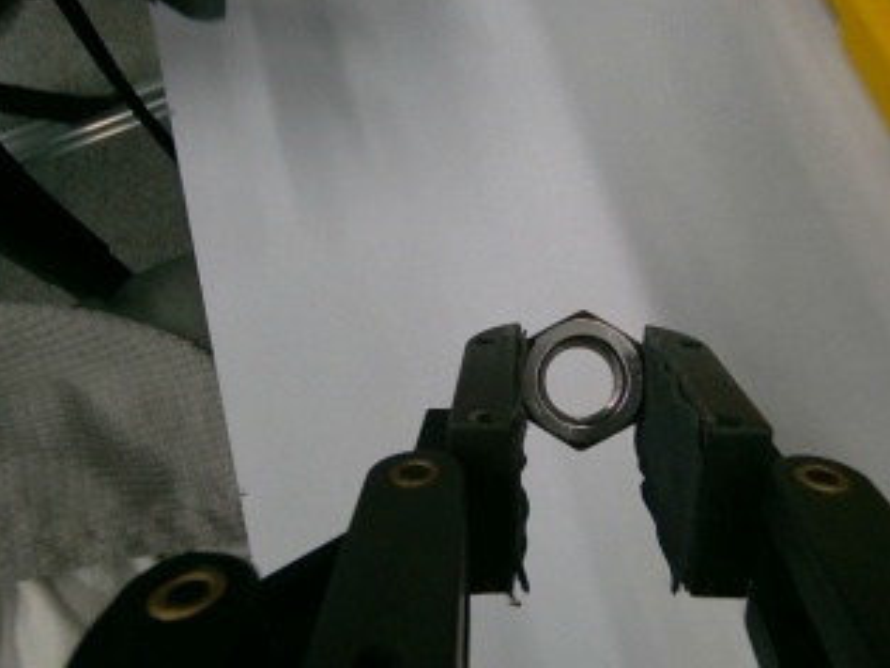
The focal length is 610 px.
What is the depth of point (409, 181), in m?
0.285
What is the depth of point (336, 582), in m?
0.052
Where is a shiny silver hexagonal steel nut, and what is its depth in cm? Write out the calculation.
Position in the image: (581, 334)
Opposite edges: (551, 433), (614, 327)
Apparent size = sqrt((614 - 551)^2 + (433 - 327)^2) = 123 px
Actual size: about 1.9 cm
Depth = focal length * actual size / apparent size = 610 * 1.9 / 123 = 9.4 cm
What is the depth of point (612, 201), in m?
0.266
